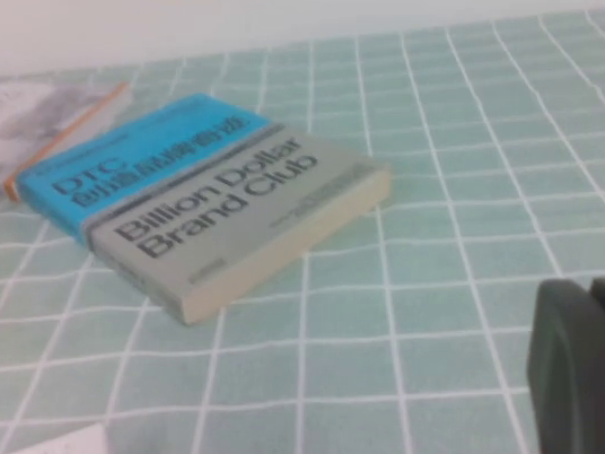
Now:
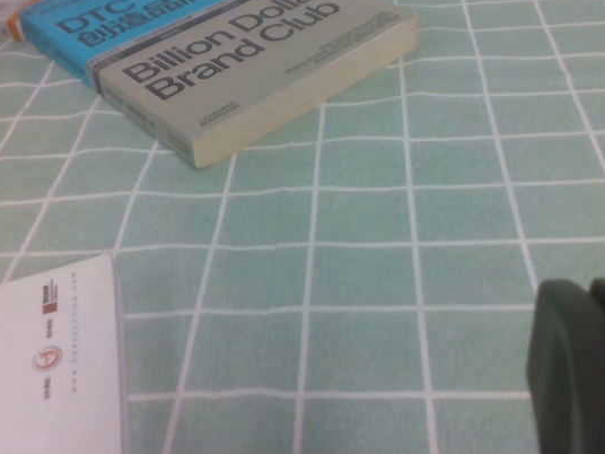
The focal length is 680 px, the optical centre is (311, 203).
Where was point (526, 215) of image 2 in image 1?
[506, 362]
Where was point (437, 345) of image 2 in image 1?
out of view
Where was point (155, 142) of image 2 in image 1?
[145, 299]
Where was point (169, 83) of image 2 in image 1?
[159, 240]
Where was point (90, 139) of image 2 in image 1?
[83, 299]
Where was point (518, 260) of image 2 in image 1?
[502, 410]
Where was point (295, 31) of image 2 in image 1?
[276, 184]
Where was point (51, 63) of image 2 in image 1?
[45, 223]
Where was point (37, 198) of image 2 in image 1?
[32, 362]
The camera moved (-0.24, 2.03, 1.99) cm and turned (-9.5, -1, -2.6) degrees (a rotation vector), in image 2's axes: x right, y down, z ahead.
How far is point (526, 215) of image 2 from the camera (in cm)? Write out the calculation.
Match in image 1: (506, 362)
Lens distortion: small
Corrected for the turn = (506, 362) rotated by (9.5, 1, 2.6) degrees = (509, 256)
Shift in y = 256 - 215 = 41 px
Pixels from centre = 256 - 203 = 53 px
Depth = (focal length * move down - pixels from centre * move ahead) / shift = (680 * 2.03 - 53 * 1.99) / 41 = (1380.4 - 105.47) / 41 = 1274.93 / 41 = 31.1 cm
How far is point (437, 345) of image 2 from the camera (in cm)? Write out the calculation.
Match in image 1: out of view, so can't triangulate
Depth by eye: about 27.0 cm
